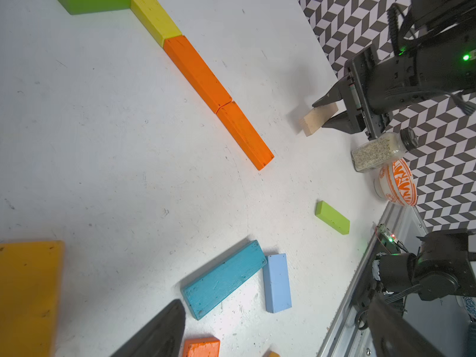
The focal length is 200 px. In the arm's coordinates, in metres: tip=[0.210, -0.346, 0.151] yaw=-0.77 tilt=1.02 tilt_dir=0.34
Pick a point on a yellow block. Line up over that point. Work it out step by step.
Yellow block: at (166, 26)
Going straight down, the gripper lands at: (191, 291)
Error right in the picture ≈ -0.070 m
Error up in the picture ≈ 0.265 m
Picture right, in the arm's axes = (cos(yaw), sin(yaw)) = (cos(-0.77), sin(-0.77)) = (0.718, -0.696)
Picture up, in the arm's axes = (-sin(yaw), cos(yaw)) = (0.696, 0.718)
Move = error right · picture right + error up · picture up = -0.070 · (0.718, -0.696) + 0.265 · (0.696, 0.718) = (0.134, 0.239) m
Target = tip + move = (0.210, -0.346) + (0.134, 0.239) = (0.344, -0.107) m
Distance to move = √(0.134² + 0.239²) = 0.274 m
Lined up already (within 0.02 m)? 0.274 ≥ 0.02, so no
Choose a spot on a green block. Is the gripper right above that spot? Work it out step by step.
Green block: at (325, 212)
Going straight down, the gripper lands at: (191, 291)
Error right in the picture ≈ 0.201 m
Error up in the picture ≈ 0.103 m
Picture right, in the arm's axes = (cos(yaw), sin(yaw)) = (cos(-0.77), sin(-0.77)) = (0.718, -0.696)
Picture up, in the arm's axes = (-sin(yaw), cos(yaw)) = (0.696, 0.718)
Move = error right · picture right + error up · picture up = 0.201 · (0.718, -0.696) + 0.103 · (0.696, 0.718) = (0.216, -0.066) m
Target = tip + move = (0.210, -0.346) + (0.216, -0.066) = (0.426, -0.412) m
Distance to move = √(0.216² + (-0.066)²) = 0.226 m
Lined up (within 0.02 m)? 0.226 ≥ 0.02, so no
